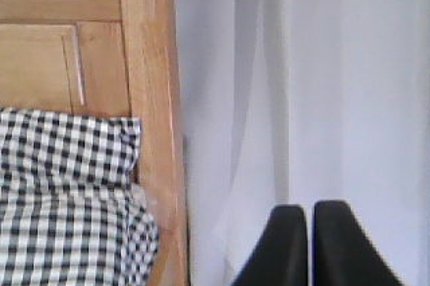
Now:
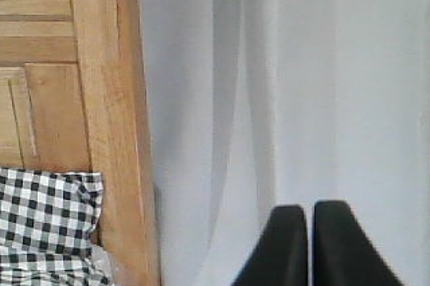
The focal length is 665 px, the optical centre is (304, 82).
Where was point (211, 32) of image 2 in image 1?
[233, 1]
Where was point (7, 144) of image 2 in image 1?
[59, 92]
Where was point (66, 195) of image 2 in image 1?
[110, 136]
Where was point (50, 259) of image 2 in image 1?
[96, 189]
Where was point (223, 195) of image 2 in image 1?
[242, 145]
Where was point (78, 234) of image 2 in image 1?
[120, 170]
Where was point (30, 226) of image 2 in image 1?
[79, 161]
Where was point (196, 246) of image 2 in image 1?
[218, 190]
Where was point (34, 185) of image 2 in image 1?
[82, 128]
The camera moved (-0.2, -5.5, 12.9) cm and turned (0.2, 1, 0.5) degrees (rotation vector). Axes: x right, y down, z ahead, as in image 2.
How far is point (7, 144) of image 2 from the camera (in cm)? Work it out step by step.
Match in image 1: (59, 92)
Lens distortion: small
Corrected for the turn = (59, 92) rotated by (-0.2, -1, -0.5) degrees = (46, 97)
Parallax in y = 97 − 144 = -47 px
Pixels from centre = 97 − 82 = 15 px
Depth = (focal length × move down − pixels from centre × move ahead) / parallax = (665 × (-5.5) − 15 × 12.9) / (-47) = (-3657.5 − 193.5) / (-47) = -3851 / (-47) = 81.9 cm
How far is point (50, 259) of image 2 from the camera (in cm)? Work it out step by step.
Match in image 1: (96, 189)
Lens distortion: small
Corrected for the turn = (96, 189) rotated by (-0.2, -1, -0.5) degrees = (84, 194)
Parallax in y = 194 − 259 = -65 px
Pixels from centre = 194 − 82 = 112 px
Depth = (focal length × move down − pixels from centre × move ahead) / parallax = (665 × (-5.5) − 112 × 12.9) / (-65) = (-3657.5 − 1444.8) / (-65) = -5102.3 / (-65) = 78.5 cm
